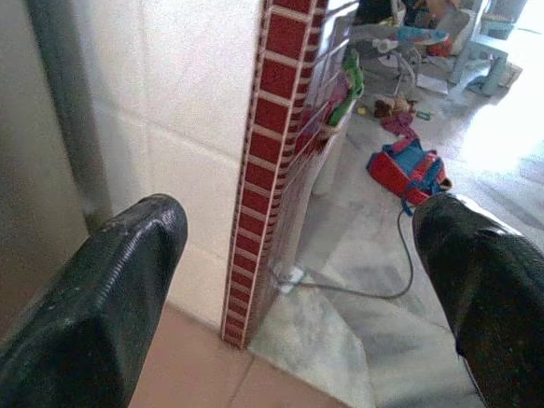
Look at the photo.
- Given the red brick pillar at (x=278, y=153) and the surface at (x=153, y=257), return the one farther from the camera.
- It's the red brick pillar at (x=278, y=153).
